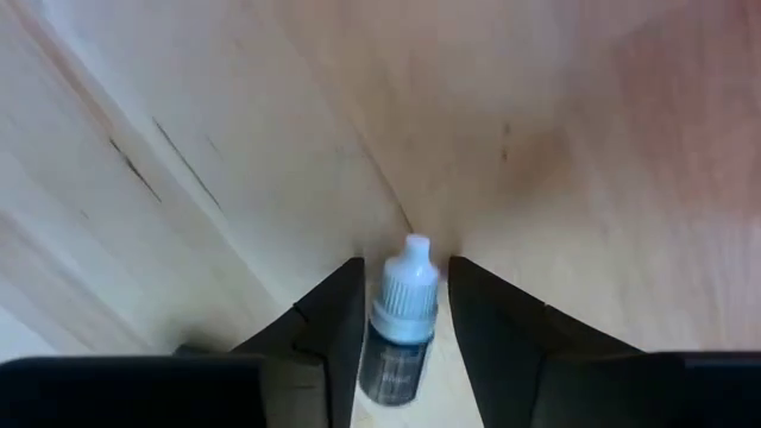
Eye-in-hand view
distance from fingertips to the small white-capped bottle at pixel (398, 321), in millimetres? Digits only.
14
